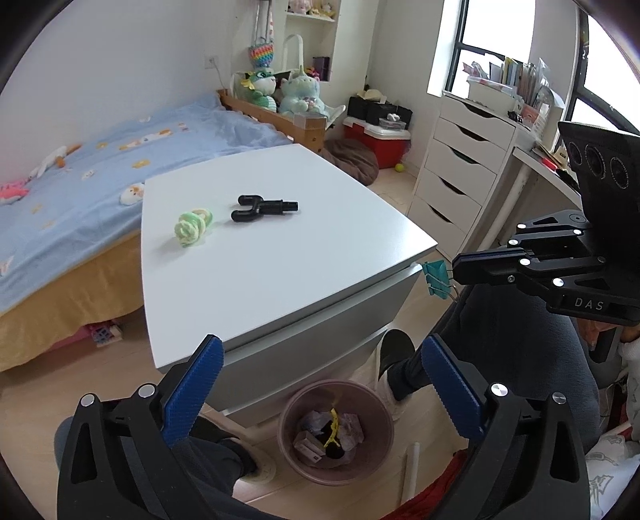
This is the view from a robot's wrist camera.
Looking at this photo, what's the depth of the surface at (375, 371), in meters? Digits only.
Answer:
0.663
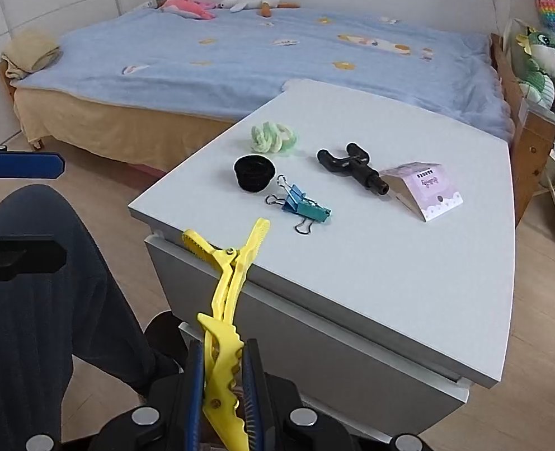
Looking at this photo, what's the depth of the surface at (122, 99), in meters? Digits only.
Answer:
0.828
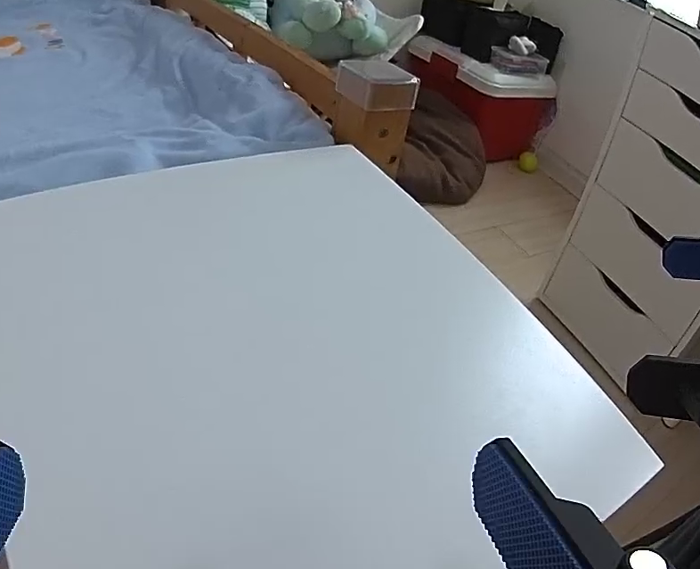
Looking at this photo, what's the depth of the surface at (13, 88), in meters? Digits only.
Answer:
0.707
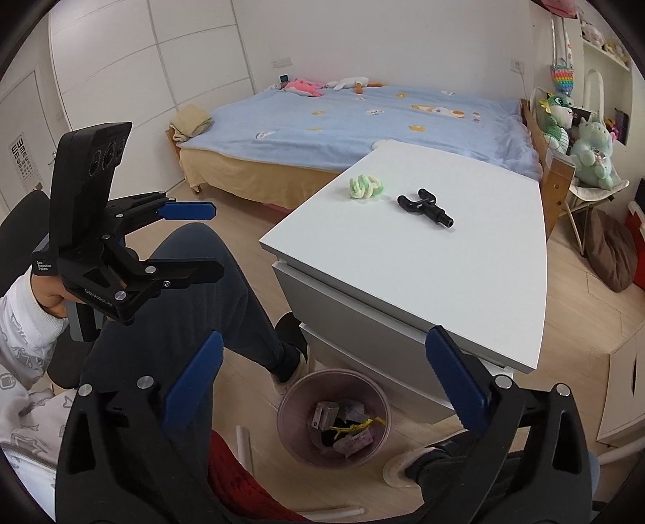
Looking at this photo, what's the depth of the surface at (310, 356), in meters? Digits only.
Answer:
0.684
